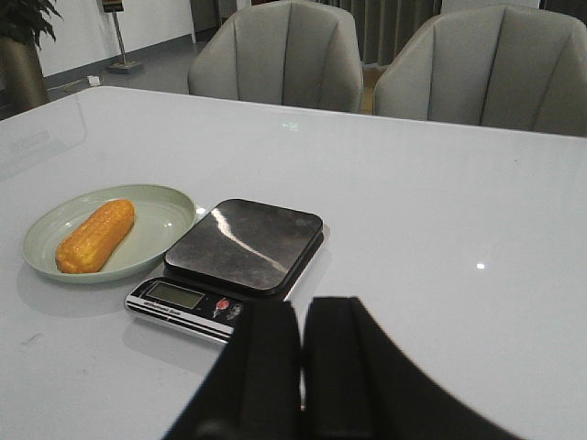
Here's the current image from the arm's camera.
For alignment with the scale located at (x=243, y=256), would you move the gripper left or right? left
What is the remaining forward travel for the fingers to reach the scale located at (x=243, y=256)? 12.5 inches
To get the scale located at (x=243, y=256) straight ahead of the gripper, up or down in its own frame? down
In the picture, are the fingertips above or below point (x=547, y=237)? below
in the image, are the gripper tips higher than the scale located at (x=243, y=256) no
